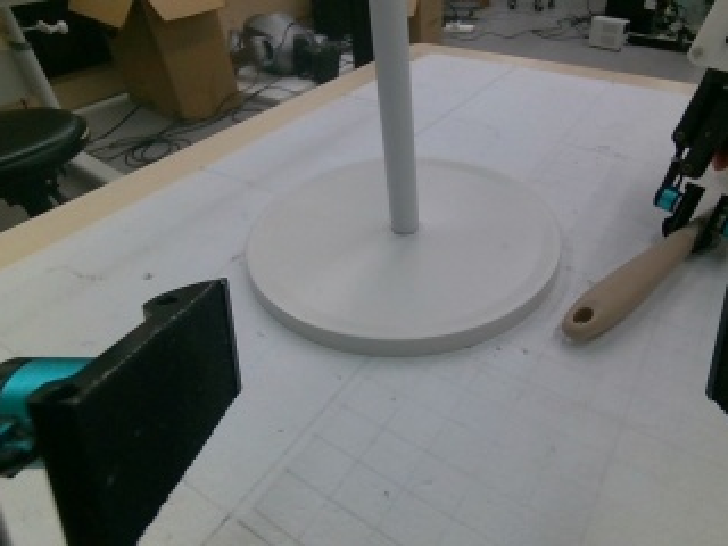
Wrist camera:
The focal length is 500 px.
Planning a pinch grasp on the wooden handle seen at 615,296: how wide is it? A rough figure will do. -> about 2cm
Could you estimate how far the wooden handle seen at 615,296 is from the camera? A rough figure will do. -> about 27cm
